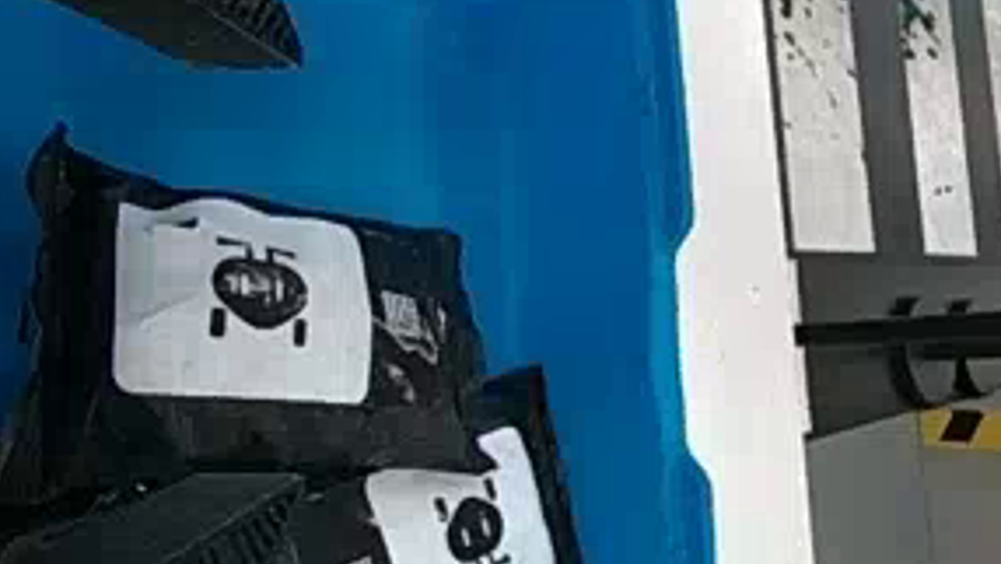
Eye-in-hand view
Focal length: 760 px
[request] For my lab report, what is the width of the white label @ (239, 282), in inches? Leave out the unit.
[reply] 2.5
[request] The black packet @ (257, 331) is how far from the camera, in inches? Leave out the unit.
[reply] 7.5
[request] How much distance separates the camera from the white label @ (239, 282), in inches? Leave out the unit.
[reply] 7.4
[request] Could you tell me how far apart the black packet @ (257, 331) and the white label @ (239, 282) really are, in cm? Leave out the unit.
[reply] 1.3
